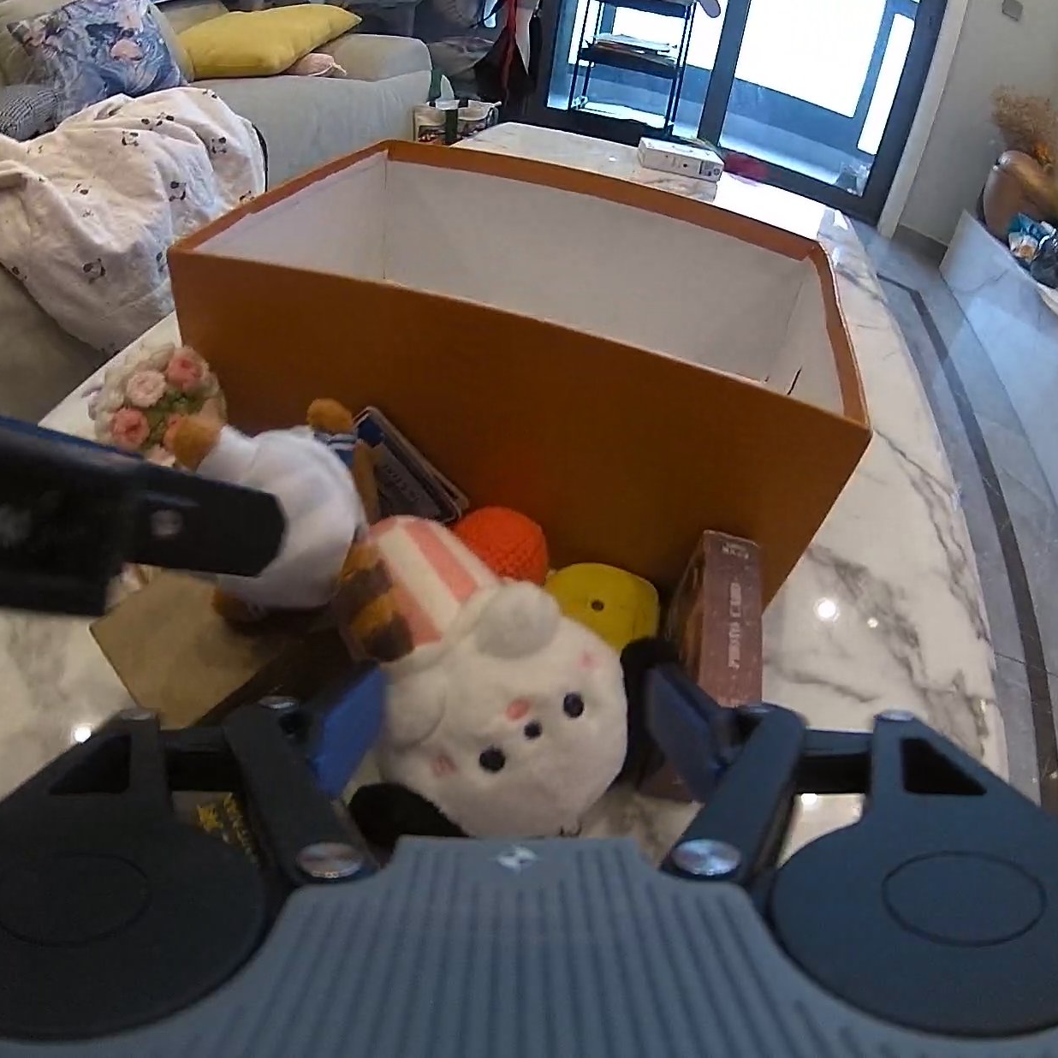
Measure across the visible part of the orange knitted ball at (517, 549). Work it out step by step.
Actual size ≈ 4.0 cm
Endpoints: (475, 509), (545, 577)
Apparent size = √((545 − 475)² + (577 − 509)²) = 98 px
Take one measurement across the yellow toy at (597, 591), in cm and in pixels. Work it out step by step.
Actual size ≈ 4.7 cm
Endpoints: (563, 567), (655, 632)
Apparent size = √((655 − 563)² + (632 − 567)²) = 113 px
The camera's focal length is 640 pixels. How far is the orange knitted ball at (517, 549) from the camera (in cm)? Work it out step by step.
Distance = focal length × actual size ÷ apparent size = 640 × 4.0 ÷ 98 = 26.1 cm
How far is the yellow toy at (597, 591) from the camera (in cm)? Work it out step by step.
Distance = focal length × actual size ÷ apparent size = 640 × 4.7 ÷ 113 = 26.6 cm
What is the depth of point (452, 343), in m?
0.225
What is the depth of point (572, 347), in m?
0.211
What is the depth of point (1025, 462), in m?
1.182
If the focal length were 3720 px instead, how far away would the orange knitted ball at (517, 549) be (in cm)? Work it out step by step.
Distance = focal length × actual size ÷ apparent size = 3720 × 4.0 ÷ 98 = 151.8 cm
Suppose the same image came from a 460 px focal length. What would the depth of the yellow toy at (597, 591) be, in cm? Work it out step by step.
Distance = focal length × actual size ÷ apparent size = 460 × 4.7 ÷ 113 = 19.1 cm
